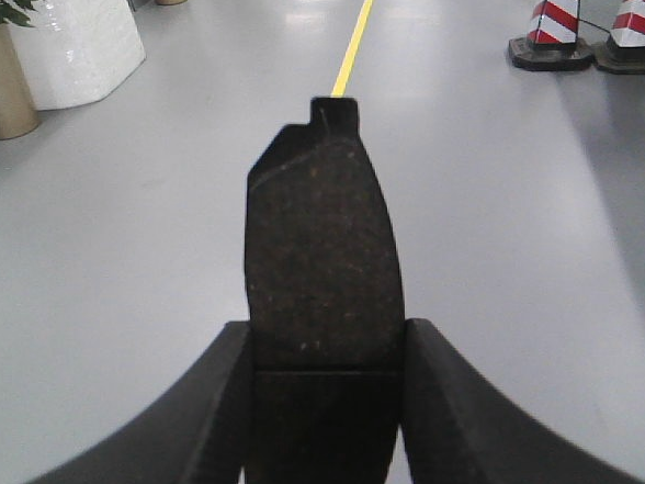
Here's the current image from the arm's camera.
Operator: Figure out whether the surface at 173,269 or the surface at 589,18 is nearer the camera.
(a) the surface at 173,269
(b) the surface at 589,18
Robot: a
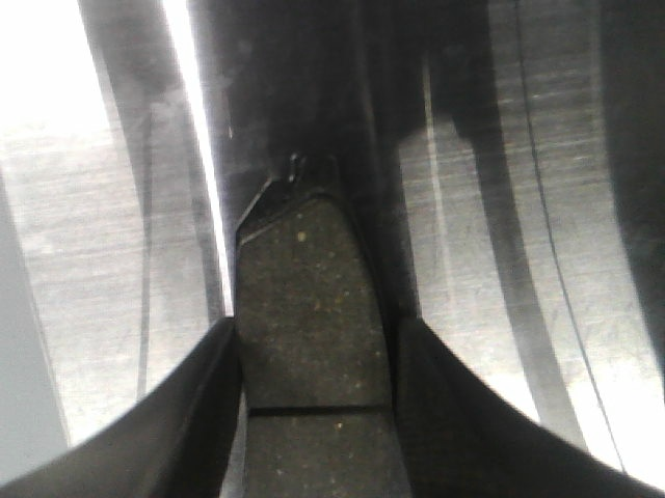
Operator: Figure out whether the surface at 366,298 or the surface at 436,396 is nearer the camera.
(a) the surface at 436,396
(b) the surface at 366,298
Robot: a
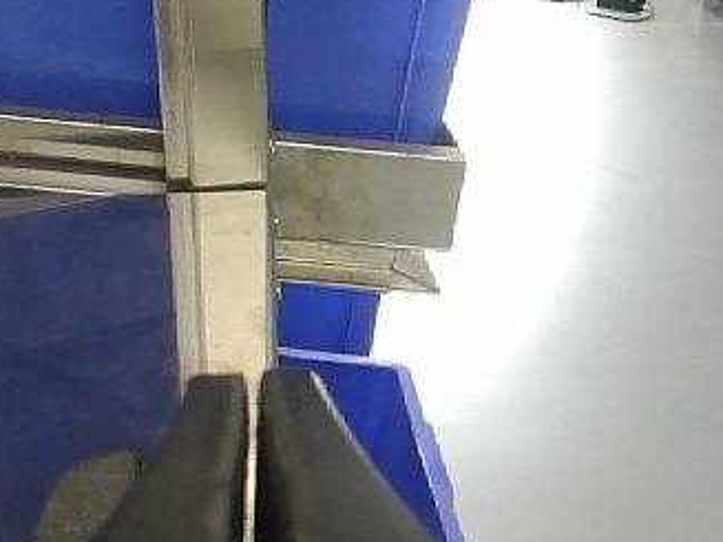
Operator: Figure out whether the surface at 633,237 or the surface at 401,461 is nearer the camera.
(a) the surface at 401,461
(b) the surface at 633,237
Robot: a
